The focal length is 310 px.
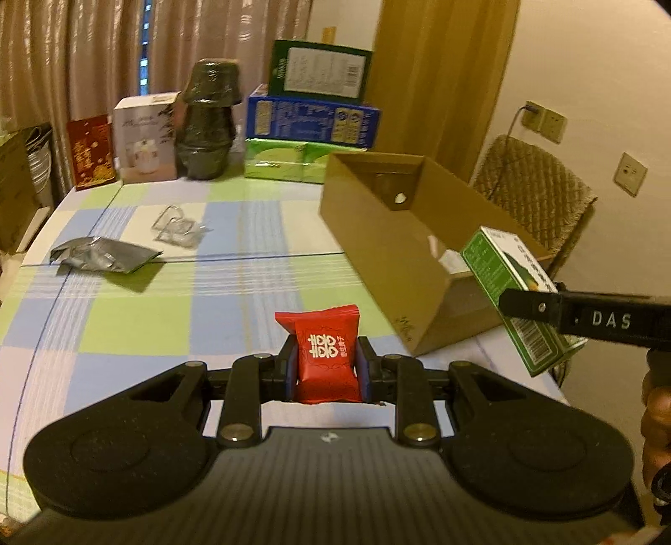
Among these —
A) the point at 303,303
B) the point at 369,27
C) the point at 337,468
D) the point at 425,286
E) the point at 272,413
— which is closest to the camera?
the point at 337,468

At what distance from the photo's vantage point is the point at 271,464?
2.01 inches

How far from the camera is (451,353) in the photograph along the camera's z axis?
375 millimetres

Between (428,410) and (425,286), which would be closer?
(428,410)

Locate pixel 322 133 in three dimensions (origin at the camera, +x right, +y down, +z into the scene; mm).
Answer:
(-15, -285, 624)

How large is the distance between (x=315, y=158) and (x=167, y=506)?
67.7 centimetres

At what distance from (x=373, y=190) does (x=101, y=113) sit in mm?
1534

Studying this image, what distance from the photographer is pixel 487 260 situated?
214 millimetres

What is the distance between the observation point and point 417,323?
13.59 inches

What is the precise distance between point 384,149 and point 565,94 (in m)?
0.621

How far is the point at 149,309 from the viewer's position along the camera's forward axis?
354 mm

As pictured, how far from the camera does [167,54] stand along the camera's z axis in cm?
111.4

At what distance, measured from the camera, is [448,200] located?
21.65 inches

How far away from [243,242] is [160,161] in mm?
309

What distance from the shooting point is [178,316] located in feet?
1.167

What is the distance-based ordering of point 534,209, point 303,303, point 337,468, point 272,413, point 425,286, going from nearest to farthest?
point 337,468
point 272,413
point 425,286
point 303,303
point 534,209

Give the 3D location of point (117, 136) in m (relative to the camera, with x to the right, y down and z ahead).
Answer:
(-0.445, -0.275, 0.505)

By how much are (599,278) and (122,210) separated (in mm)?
1165

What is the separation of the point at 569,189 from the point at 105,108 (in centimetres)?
197.5

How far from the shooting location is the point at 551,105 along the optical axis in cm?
68.2

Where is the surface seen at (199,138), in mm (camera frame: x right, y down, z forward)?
(-267, -264, 565)

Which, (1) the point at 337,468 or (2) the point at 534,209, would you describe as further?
(2) the point at 534,209

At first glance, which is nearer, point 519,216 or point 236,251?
point 236,251
